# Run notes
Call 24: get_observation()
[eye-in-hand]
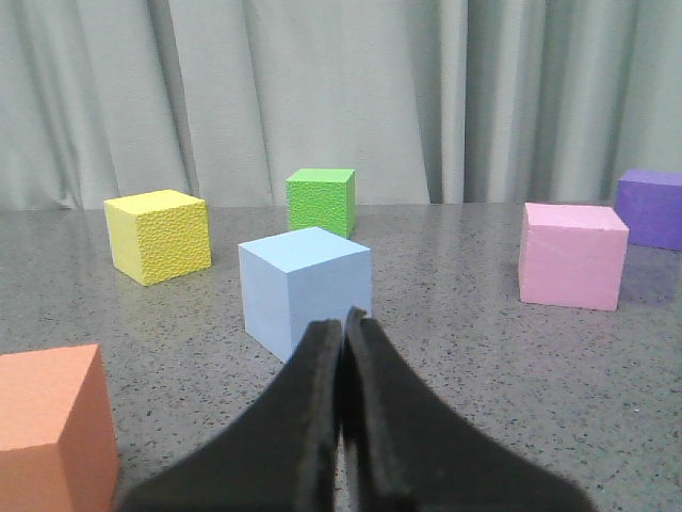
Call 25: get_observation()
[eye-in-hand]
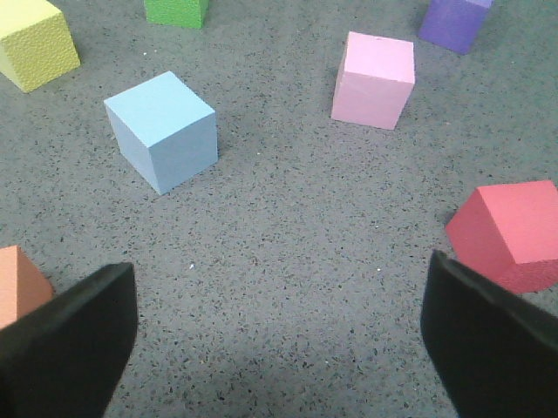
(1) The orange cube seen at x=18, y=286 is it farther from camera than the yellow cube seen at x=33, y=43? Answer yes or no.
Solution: No.
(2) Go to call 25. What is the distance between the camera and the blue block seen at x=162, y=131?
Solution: About 12.3 inches.
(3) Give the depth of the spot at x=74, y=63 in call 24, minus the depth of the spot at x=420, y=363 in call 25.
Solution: 12.2 inches.
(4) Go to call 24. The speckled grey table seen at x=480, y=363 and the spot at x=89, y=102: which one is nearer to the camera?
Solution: The speckled grey table seen at x=480, y=363.
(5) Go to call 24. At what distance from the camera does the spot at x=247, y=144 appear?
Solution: About 24.8 inches.
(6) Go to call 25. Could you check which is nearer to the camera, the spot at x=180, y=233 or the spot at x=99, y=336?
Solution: The spot at x=99, y=336.
